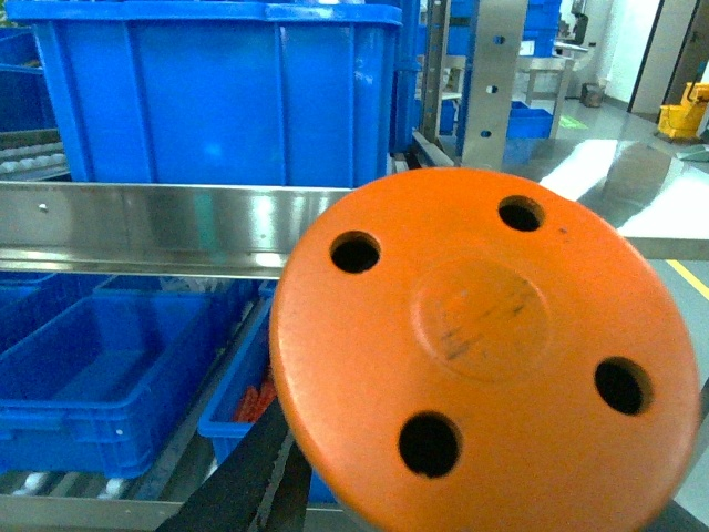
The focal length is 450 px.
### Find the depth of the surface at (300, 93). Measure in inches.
Maybe 15.8 in.

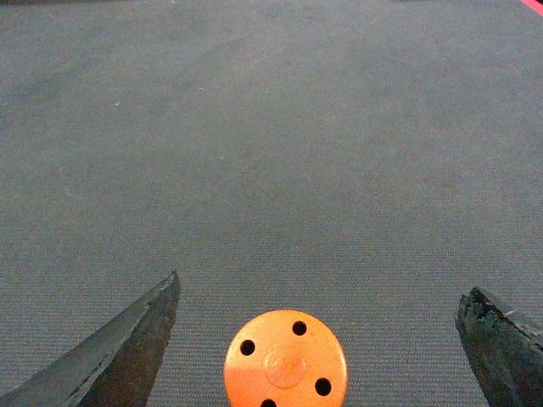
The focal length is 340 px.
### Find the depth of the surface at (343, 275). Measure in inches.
Maybe 9.4 in.

